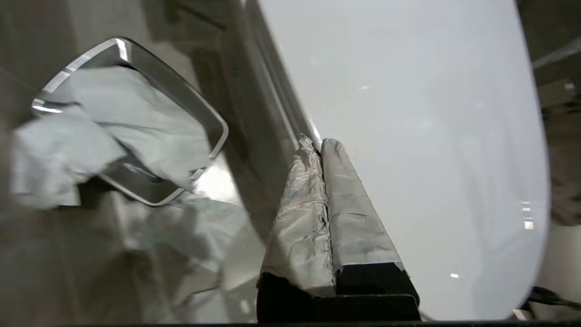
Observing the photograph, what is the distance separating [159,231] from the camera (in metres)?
0.706

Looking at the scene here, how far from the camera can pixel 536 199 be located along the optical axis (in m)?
0.421

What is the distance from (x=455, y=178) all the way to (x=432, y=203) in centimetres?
5.0

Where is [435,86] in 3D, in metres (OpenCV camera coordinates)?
(0.188, -0.103, 0.377)

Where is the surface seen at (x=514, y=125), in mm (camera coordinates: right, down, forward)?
(321, -59, 416)

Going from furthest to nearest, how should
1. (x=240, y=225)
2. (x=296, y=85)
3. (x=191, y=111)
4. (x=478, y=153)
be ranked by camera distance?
(x=240, y=225) → (x=191, y=111) → (x=478, y=153) → (x=296, y=85)

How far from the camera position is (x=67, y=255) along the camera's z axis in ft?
1.290

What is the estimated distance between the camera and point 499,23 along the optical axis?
42.6 cm

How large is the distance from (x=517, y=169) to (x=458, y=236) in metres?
0.145

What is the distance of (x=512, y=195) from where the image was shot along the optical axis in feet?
1.324

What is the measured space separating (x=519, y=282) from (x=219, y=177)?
635 millimetres

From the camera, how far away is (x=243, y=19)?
0.356 meters

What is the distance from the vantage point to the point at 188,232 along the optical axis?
72.5cm

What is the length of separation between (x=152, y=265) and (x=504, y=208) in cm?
71.0

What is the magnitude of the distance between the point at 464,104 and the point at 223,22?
676mm

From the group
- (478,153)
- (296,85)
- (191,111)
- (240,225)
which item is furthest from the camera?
(240,225)

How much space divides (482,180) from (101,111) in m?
0.535

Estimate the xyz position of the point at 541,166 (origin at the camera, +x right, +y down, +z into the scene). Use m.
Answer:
(0.370, 0.000, 0.427)

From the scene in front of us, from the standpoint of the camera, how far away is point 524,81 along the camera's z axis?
431mm

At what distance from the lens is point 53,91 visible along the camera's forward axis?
0.412 metres

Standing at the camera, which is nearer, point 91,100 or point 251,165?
point 91,100

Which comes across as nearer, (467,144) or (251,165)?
(467,144)

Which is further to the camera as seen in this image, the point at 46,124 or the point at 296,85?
the point at 46,124
